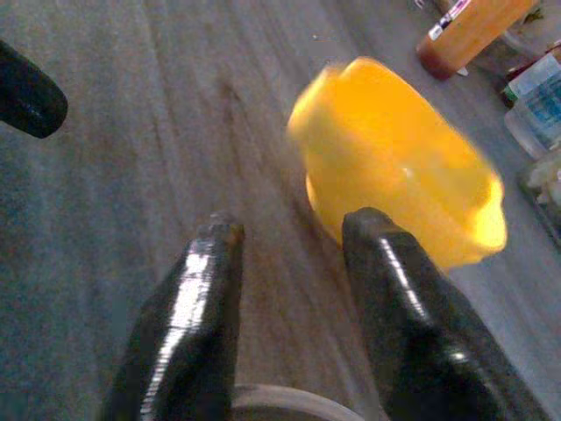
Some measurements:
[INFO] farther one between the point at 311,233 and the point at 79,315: The point at 311,233.
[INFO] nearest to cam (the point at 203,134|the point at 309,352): The point at 309,352.
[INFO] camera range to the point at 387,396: 6.8cm.
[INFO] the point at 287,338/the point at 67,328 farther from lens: The point at 287,338.
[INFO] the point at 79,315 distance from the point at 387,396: 9.3cm.
